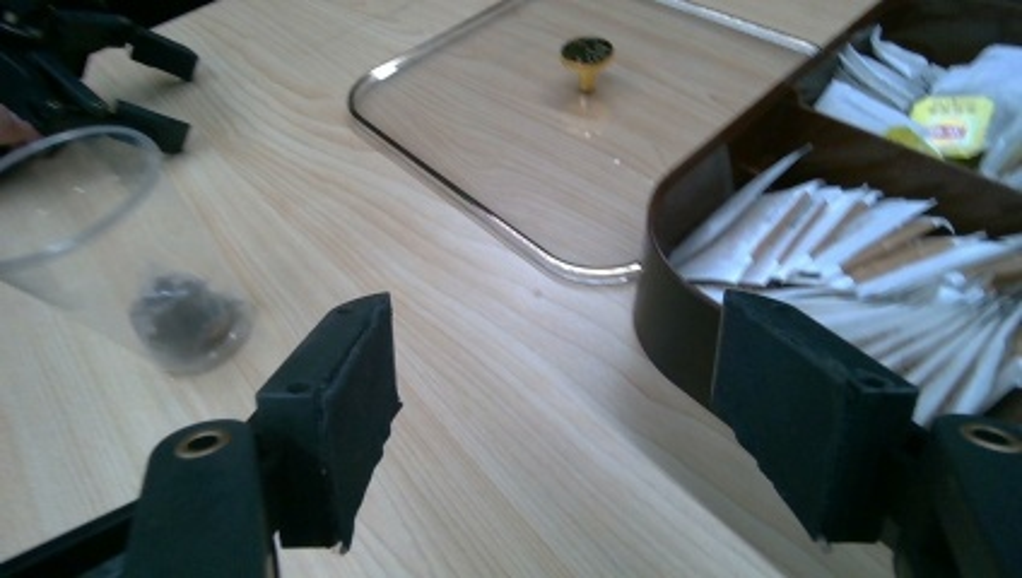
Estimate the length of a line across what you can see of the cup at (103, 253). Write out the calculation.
Physical size ≈ 10.3 cm
Endpoints: (37, 143), (175, 372)
Apparent size = √((175 - 37)² + (372 - 143)²) = 267 px
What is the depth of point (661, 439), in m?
0.20
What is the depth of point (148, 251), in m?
0.19
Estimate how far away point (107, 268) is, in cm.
17.8
